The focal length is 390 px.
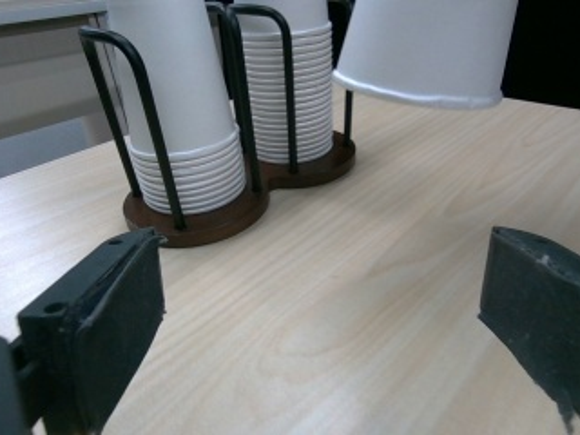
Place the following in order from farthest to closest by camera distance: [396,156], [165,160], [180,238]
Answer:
[396,156], [180,238], [165,160]

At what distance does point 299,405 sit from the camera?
0.158 m

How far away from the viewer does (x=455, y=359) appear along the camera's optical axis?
0.171m

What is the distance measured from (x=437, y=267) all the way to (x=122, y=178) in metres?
0.267

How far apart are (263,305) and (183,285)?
0.050 metres

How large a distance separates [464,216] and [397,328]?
11.4 cm

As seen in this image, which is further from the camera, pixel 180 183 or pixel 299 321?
pixel 180 183

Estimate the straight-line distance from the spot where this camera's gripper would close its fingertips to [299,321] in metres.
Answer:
0.094

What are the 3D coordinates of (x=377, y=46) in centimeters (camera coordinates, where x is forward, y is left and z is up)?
(16.6, -3.7, 7.3)

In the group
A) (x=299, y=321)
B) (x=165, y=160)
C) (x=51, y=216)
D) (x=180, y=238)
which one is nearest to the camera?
(x=299, y=321)

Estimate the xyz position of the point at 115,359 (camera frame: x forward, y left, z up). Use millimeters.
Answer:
(69, 31, -25)

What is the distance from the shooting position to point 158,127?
0.213m

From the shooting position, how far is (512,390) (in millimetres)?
157

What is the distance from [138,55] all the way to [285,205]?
138 millimetres

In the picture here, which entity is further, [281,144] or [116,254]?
[281,144]

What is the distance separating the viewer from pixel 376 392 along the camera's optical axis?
160mm

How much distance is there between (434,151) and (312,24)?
0.519ft

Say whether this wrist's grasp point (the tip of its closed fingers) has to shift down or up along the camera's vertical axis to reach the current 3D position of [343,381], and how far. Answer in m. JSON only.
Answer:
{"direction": "down", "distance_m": 0.063}

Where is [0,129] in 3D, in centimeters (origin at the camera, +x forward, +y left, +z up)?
(127.4, 94.7, 28.8)

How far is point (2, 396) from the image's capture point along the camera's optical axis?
0.048m

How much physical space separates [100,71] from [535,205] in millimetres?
301

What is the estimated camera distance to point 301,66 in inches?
10.93

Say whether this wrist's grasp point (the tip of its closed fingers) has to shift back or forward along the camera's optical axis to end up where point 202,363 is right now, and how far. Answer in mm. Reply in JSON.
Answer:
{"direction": "forward", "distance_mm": 65}

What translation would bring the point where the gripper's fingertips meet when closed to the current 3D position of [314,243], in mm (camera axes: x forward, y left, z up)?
(135, -5, -10)

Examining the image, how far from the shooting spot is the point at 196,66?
0.227 metres

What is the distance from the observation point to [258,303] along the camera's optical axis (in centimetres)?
20.7
